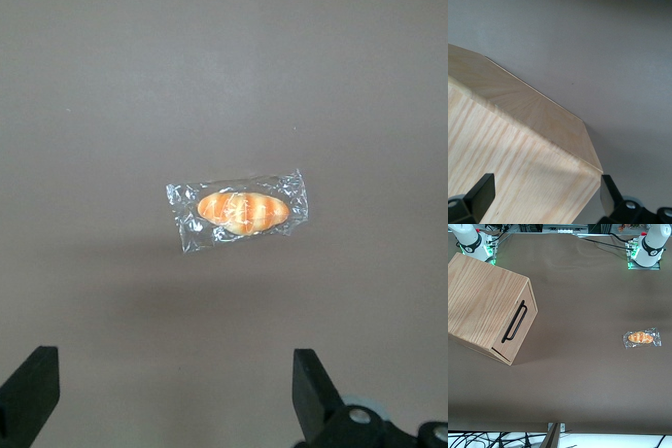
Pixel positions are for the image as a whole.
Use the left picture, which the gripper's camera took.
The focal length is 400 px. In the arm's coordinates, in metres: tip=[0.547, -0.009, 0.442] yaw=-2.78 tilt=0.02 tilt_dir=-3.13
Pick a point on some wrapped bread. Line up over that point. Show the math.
Wrapped bread: pixel (243, 210)
Spot straight below the gripper: (187, 190)
Error right in the image ≈ 0.083 m
Error up in the image ≈ -0.029 m
Image right, in the arm's axes = (cos(yaw), sin(yaw)) = (cos(-2.78), sin(-2.78)) = (-0.935, -0.354)
Image up, in the arm's axes = (-sin(yaw), cos(yaw)) = (0.354, -0.935)
Move = error right · image right + error up · image up = 0.083 · (-0.935, -0.354) + (-0.029) · (0.354, -0.935) = (-0.088, -0.002) m
New position = tip + move = (0.547, -0.009) + (-0.088, -0.002) = (0.459, -0.011) m
Length of the move = √((-0.088)² + (-0.002)²) = 0.088 m
Lined up before moving (within 0.02 m)? 0.088 ≥ 0.02, so no
